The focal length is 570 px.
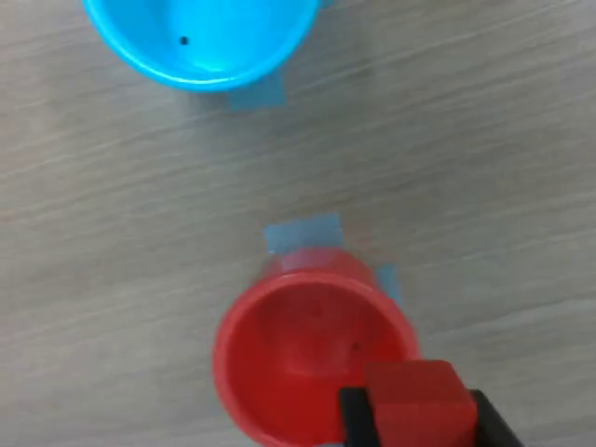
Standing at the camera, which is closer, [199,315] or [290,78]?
[290,78]

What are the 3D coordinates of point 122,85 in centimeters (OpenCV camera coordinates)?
(-9.5, -7.6, 31.1)

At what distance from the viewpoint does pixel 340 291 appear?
32.4 cm

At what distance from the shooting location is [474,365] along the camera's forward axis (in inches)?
13.23

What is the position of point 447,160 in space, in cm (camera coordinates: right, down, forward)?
(8.2, -3.5, 31.0)

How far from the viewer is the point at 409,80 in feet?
0.99

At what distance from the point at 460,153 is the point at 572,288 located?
3.94 inches

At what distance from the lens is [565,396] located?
33.7 cm

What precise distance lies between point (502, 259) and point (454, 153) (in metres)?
0.07

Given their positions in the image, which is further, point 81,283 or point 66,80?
point 81,283

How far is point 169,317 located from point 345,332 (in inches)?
4.11

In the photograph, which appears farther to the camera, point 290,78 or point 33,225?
point 33,225

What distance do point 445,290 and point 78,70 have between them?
237 millimetres

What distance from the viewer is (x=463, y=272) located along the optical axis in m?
0.32

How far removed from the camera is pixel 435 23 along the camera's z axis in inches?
11.60

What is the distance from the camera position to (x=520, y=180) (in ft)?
1.02

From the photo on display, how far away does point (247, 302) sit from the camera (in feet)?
0.84

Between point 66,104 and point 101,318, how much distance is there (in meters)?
0.12

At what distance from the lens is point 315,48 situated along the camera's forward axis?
30.1 cm

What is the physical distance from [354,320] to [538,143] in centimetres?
13.9

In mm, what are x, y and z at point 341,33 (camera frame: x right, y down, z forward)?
(23, -100, 298)
